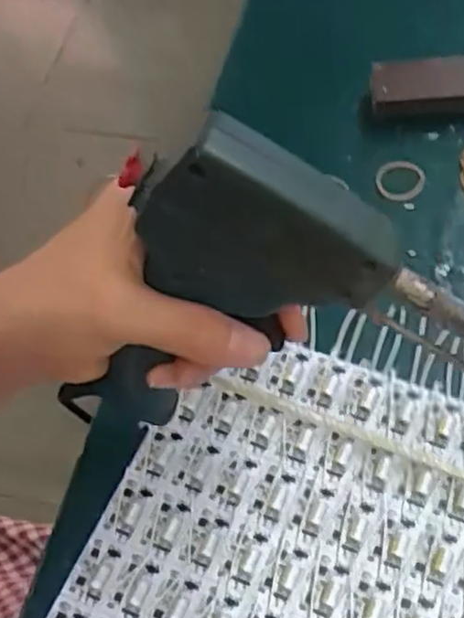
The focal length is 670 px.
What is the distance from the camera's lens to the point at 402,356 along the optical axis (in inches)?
14.44

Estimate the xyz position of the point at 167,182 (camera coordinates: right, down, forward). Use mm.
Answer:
(-19, -39, 242)

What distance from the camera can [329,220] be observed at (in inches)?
9.19

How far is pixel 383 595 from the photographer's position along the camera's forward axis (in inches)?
11.93

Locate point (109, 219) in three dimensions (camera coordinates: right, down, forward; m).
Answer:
(-0.041, -0.029, 0.262)

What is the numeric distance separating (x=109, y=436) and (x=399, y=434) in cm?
15.8

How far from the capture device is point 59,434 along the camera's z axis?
1279 mm

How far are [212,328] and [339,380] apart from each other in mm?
131

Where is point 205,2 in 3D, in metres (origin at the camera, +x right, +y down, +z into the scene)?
(-0.028, -0.475, 1.233)

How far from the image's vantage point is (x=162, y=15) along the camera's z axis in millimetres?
1439

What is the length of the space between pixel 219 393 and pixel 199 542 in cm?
8.5

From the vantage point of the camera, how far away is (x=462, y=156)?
1.433 feet

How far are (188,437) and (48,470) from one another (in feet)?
3.316

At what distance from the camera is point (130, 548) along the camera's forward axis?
34.4cm

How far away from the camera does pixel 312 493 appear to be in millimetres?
339

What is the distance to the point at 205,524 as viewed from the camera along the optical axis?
0.343 metres

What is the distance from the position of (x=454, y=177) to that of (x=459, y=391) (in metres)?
0.153

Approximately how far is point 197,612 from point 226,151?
215 mm
